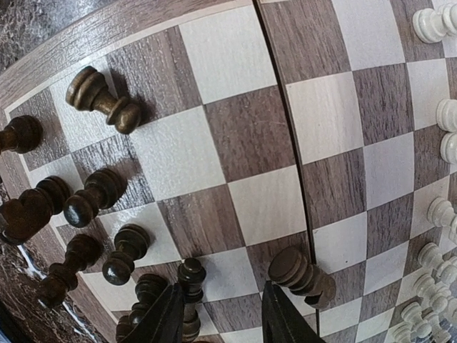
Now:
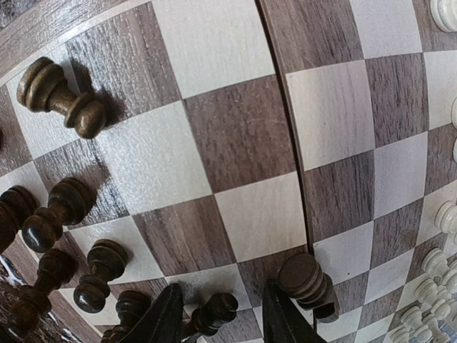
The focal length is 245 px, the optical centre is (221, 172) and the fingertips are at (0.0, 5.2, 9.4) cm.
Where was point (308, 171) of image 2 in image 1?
[305, 165]
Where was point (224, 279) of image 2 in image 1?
[234, 262]
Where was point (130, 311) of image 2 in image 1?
[148, 291]
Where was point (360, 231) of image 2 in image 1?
[354, 221]
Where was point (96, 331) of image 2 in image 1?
[112, 317]
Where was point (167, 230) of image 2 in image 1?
[186, 215]
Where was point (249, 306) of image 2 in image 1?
[256, 291]
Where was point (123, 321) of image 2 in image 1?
[142, 299]
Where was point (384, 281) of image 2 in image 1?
[382, 272]
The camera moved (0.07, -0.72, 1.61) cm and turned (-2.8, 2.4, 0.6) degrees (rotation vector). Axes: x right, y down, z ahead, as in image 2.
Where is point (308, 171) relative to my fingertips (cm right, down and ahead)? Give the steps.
In image 1: (305, 165)
Lens distortion: small
Corrected for the turn = (305, 165) rotated by (2.8, -2.4, -0.6) degrees = (294, 152)
Parallax in y = 152 − 171 = -19 px
Pixels from centre = 152 − 172 = -20 px
Depth = (focal length × move down − pixels from centre × move ahead) / parallax = (245 × (-0.72) − (-20) × 1.61) / (-19) = (-176.4 − (-32.2)) / (-19) = -144.2 / (-19) = 7.6 cm
Right of the camera = (x − centre x) × depth / focal length = (308 − 221) × 7.6 / 245 = 2.7 cm
Down from the camera = (y − centre y) × depth / focal length = (171 − 172) × 7.6 / 245 = 0.0 cm
Offset = (right, down, depth) − fingertips = (2.7, 0.0, 7.6) − (0.0, 5.2, 9.4) = (2.7, -5.2, -1.8) cm
Would closing now pinch that exact spot? no
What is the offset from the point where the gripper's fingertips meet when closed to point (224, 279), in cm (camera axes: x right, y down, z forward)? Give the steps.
In image 1: (234, 262)
Lens distortion: small
Corrected for the turn = (234, 262) rotated by (2.8, -2.4, -0.6) degrees = (224, 248)
Parallax in y = 248 − 279 = -31 px
Pixels from centre = 248 − 172 = 76 px
Depth = (focal length × move down − pixels from centre × move ahead) / parallax = (245 × (-0.72) − 76 × 1.61) / (-31) = (-176.4 − 122.36) / (-31) = -298.76 / (-31) = 9.6 cm
Right of the camera ≈ 0.1 cm
Down from the camera ≈ 4.5 cm
Offset = (right, down, depth) − fingertips = (0.1, 4.5, 9.6) − (0.0, 5.2, 9.4) = (0.1, -0.7, 0.2) cm
Would closing now pinch that exact spot? maybe
